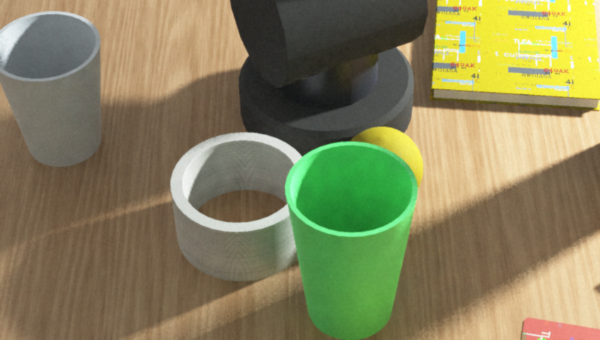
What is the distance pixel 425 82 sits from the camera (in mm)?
957

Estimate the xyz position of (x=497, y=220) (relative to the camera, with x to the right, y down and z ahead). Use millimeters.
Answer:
(135, 35, 854)

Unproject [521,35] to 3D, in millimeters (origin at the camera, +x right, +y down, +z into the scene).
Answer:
(173, -105, 976)

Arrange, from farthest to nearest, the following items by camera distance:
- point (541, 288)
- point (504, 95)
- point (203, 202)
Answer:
point (504, 95)
point (203, 202)
point (541, 288)

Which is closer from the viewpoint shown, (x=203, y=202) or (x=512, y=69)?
(x=203, y=202)

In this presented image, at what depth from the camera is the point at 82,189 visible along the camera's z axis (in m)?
0.883

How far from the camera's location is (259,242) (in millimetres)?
796

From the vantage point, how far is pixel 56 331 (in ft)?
2.604

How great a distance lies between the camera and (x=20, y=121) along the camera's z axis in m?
0.872

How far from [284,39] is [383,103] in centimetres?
11.3

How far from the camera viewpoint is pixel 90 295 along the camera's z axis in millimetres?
814

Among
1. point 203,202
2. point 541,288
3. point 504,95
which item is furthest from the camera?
point 504,95

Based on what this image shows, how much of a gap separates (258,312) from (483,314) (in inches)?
5.65

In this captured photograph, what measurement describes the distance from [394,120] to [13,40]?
10.79 inches

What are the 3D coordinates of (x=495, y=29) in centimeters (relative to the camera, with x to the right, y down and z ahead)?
(15.4, -11.0, 98.2)

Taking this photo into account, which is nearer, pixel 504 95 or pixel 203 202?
pixel 203 202

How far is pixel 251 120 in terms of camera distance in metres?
0.898

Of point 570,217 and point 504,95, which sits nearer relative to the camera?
point 570,217

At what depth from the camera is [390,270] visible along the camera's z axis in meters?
0.741

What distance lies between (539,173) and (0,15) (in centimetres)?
45.7

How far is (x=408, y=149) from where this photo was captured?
2.732 feet

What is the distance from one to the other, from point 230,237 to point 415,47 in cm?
27.6

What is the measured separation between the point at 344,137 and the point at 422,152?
0.067 meters
